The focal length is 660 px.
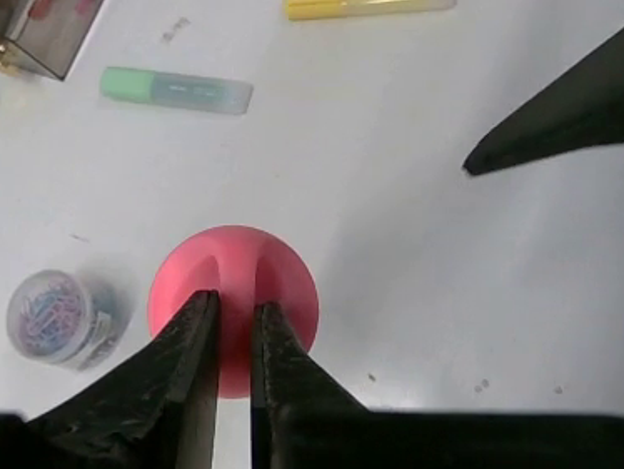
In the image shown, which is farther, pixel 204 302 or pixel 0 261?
pixel 0 261

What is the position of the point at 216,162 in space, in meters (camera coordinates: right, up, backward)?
(-0.068, 0.051, -0.461)

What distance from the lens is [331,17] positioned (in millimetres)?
465

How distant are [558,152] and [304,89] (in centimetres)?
30.5

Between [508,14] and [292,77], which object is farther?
[292,77]

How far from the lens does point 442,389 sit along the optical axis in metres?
0.385

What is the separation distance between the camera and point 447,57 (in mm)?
437

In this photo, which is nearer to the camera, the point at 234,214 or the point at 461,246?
the point at 461,246

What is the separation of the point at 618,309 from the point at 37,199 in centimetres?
40.5

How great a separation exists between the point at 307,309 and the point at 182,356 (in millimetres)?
57

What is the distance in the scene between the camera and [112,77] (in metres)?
0.485

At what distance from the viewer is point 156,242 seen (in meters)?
0.457

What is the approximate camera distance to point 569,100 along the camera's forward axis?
0.169 meters

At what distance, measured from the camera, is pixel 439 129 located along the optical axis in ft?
1.399

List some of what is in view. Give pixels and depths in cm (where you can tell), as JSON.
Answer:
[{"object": "pink cylinder", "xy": [287, 292]}, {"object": "purple pot", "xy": [57, 314], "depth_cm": 41.0}]

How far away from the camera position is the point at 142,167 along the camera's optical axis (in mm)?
475

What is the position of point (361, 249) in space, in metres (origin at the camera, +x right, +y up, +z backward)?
(0.030, -0.010, -0.419)

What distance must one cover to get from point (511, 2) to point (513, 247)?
16.4cm
